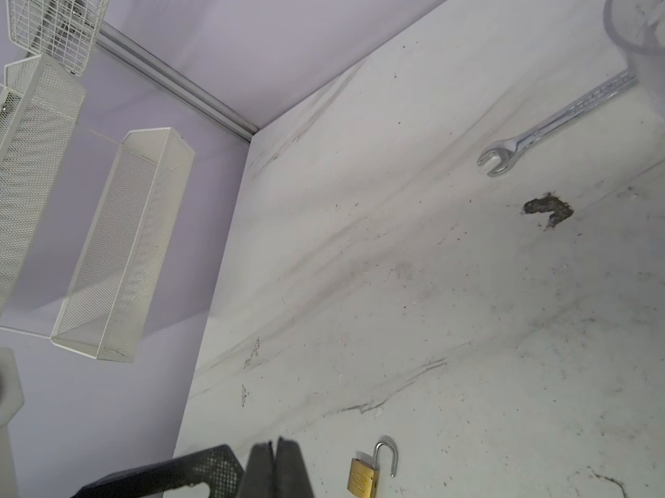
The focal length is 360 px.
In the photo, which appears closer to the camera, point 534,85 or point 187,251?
point 534,85

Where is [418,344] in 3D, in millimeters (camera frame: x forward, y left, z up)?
(326, -71, -78)

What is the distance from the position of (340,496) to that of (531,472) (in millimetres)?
163

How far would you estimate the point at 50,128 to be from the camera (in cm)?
41.7

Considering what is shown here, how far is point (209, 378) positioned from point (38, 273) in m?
0.305

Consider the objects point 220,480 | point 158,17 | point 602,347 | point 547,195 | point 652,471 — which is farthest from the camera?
point 158,17

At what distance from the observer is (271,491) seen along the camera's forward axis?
72 millimetres

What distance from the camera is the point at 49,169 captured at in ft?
1.373

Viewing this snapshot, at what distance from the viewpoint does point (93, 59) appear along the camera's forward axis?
0.572m

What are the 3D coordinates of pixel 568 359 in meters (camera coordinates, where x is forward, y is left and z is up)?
(0.253, -0.146, -0.066)

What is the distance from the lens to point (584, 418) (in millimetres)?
238

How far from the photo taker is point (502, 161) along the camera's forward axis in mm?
329

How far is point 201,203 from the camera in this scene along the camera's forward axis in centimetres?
68.7

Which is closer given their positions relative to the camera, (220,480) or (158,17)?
(220,480)

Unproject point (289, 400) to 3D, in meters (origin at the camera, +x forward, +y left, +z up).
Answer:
(0.410, 0.053, -0.166)

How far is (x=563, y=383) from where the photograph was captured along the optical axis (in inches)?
9.88

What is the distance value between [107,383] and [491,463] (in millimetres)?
554

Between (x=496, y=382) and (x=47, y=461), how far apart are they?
610 mm

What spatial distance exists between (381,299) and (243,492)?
30.4 centimetres

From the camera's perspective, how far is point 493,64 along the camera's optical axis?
372 mm

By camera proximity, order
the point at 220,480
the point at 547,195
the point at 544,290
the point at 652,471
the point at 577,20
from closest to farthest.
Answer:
the point at 220,480, the point at 652,471, the point at 544,290, the point at 547,195, the point at 577,20

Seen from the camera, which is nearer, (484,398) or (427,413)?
(484,398)

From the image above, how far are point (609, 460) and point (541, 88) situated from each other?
0.257m
